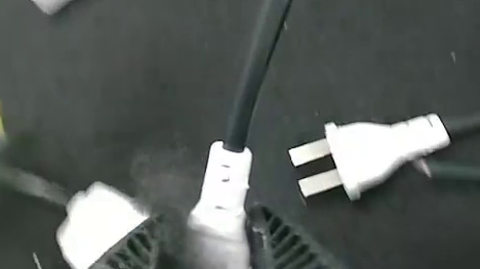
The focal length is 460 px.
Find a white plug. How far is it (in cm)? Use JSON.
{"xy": [366, 149], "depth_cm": 16.4}
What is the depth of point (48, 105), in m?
0.20
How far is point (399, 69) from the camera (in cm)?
17.4
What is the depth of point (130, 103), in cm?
19.3
